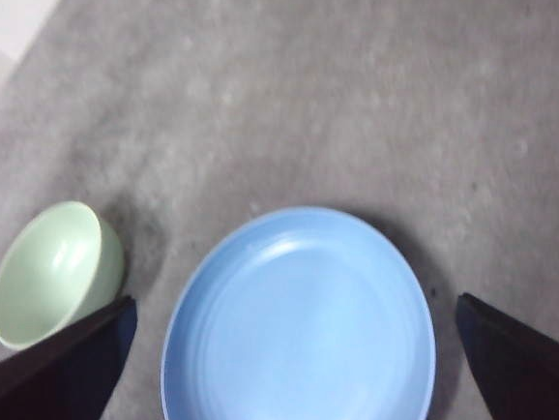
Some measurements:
front-most of the green bowl at [56, 273], the spot at pixel [268, 155] ... spot at pixel [268, 155]
camera-to-spot at pixel [354, 67] distance (cm) ... 40.4
dist the green bowl at [56, 273] to the spot at pixel [382, 213] (cm) ... 35.4
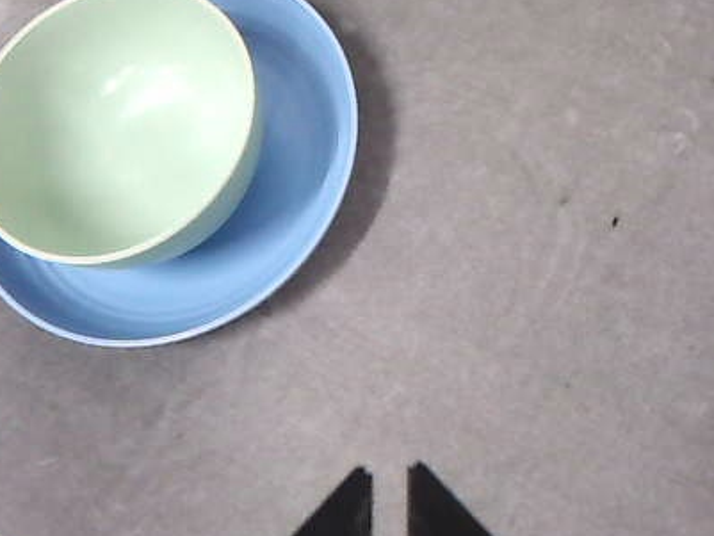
front-most of the bare grey table at [657, 230], the bowl at [111, 120] ... bare grey table
camera-to-spot at pixel [344, 25] distance (cm) ... 42.2
dist the bowl at [111, 120] to the bare grey table at [657, 230] (cm) ... 27.2
